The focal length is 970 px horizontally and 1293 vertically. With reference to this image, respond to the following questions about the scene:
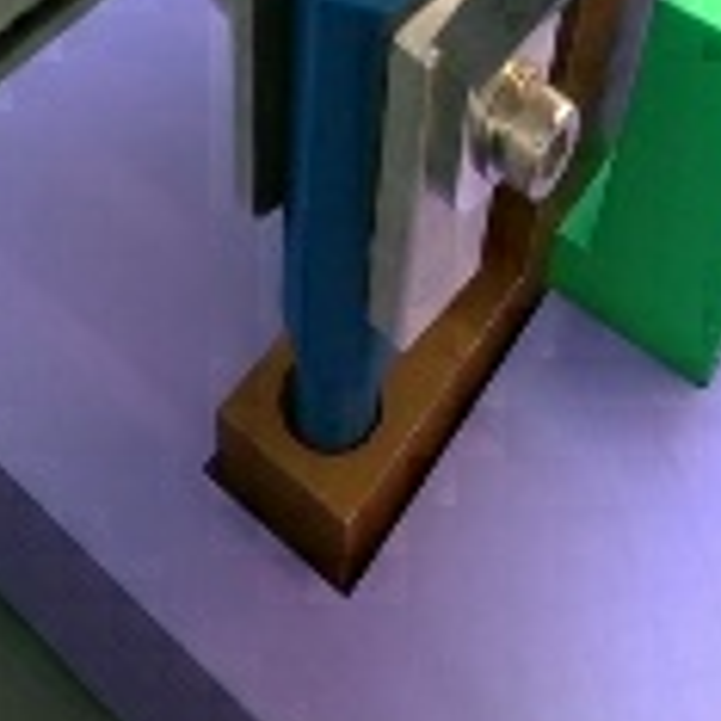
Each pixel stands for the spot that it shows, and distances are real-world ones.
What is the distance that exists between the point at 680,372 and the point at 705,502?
0.024 metres

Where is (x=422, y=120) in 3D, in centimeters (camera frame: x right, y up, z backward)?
(0.7, 2.1, -11.6)

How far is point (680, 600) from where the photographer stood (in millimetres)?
173

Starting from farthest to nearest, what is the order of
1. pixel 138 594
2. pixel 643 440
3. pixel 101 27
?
pixel 101 27 → pixel 643 440 → pixel 138 594

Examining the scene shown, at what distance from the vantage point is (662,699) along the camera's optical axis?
0.163 metres

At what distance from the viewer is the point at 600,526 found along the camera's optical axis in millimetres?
180

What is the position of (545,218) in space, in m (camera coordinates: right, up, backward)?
(0.036, 0.021, -0.194)

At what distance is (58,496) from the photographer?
17.3 cm

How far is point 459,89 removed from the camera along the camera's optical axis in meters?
0.114

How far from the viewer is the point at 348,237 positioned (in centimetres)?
13.9

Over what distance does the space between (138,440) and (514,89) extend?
97 mm

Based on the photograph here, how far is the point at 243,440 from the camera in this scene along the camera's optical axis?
0.172m

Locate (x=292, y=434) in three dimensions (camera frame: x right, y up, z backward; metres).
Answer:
(-0.012, -0.010, -0.172)

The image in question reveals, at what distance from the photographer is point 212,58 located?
244mm

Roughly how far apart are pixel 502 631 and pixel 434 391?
0.115 feet

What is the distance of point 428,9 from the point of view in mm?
116

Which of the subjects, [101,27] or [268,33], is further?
[101,27]

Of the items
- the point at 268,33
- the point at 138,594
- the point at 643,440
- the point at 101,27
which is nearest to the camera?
the point at 268,33

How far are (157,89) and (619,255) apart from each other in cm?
11.4

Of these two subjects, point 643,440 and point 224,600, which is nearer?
point 224,600

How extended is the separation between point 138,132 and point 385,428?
92 mm

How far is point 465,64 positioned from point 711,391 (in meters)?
0.109

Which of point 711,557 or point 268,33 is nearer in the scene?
point 268,33
